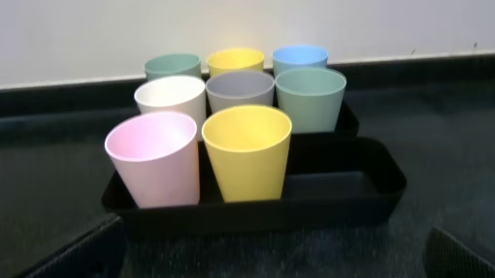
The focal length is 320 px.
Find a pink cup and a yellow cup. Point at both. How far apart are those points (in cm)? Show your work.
Pink cup: at (151, 146), depth ≈ 29.1 cm
Yellow cup: at (247, 131), depth ≈ 29.5 cm
Gap across the image ≈ 8.9 cm
Depth gap = 29.5 - 29.1 = 0.4 cm
Distance = √(gap across the image² + depth gap²) = √(8.9² + 0.4²) = 8.9 cm
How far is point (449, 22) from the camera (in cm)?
47.0
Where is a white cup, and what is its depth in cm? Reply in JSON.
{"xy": [173, 93], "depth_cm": 36.3}
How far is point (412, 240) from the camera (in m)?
0.26
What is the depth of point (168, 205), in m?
0.27
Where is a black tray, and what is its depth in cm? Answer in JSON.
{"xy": [346, 181], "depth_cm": 32.4}
